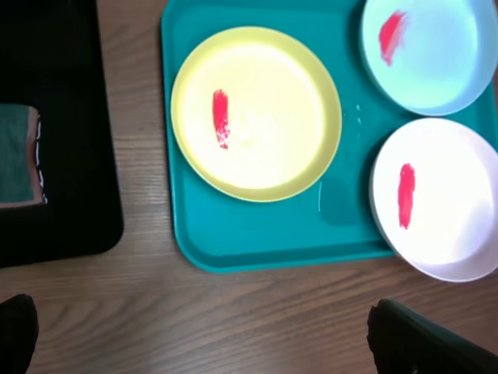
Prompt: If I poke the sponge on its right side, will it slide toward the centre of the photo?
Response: No

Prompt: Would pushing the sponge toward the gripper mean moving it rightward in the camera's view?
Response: Yes

